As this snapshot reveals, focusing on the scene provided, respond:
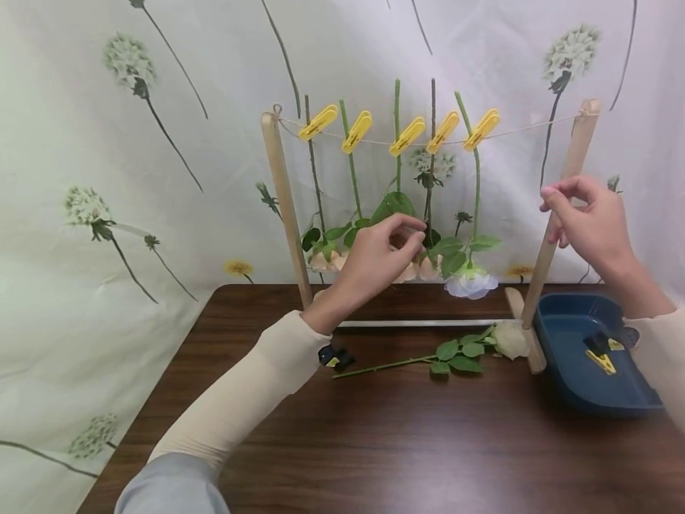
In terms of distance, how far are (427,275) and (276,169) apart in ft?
0.940

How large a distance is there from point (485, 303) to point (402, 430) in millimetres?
335

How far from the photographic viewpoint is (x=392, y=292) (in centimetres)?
71.9

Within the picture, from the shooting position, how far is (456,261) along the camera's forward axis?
1.735ft

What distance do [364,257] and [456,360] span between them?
1.100 ft

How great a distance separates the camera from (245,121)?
532mm

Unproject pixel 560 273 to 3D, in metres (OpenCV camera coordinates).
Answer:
(0.438, 0.037, 0.637)

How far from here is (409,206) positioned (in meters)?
0.478

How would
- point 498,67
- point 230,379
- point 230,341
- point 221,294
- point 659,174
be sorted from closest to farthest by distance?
point 230,379 < point 498,67 < point 659,174 < point 230,341 < point 221,294

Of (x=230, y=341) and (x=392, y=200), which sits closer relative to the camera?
(x=392, y=200)

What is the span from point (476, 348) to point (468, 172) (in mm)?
342

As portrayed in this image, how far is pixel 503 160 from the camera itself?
1.665 ft

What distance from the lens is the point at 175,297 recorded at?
695mm

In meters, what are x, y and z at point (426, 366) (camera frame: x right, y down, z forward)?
(0.151, 0.220, 0.604)

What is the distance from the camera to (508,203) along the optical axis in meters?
0.549

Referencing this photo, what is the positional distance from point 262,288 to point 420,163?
51.1cm

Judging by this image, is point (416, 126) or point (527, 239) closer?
point (416, 126)

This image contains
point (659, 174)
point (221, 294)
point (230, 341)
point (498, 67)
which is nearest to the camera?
point (498, 67)

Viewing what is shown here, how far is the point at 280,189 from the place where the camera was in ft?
1.527

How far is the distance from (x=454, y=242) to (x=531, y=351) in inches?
11.03

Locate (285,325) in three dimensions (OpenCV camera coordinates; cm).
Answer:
(-6.0, 8.2, 37.9)

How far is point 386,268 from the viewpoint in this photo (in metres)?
0.382

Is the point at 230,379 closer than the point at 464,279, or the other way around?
the point at 230,379
